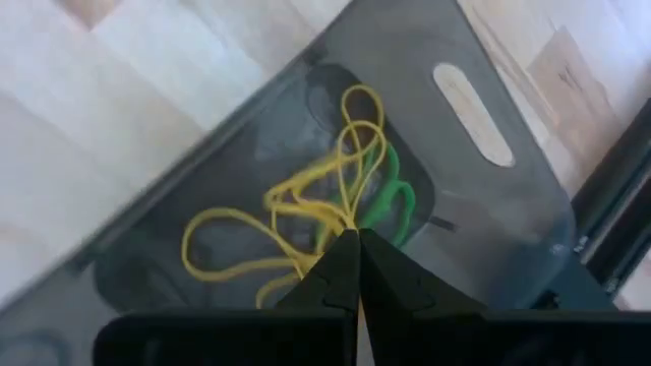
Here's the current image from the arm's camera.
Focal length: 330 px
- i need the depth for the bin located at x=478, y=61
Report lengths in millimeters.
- Roughly 214 millimeters.
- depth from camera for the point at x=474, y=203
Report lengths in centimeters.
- Roughly 22.9 centimeters.
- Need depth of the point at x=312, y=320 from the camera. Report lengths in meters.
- Roughly 0.035 meters.
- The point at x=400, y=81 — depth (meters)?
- Roughly 0.199 meters.
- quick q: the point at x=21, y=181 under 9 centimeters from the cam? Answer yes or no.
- No.
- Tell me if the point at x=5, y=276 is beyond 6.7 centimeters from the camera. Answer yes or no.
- Yes.
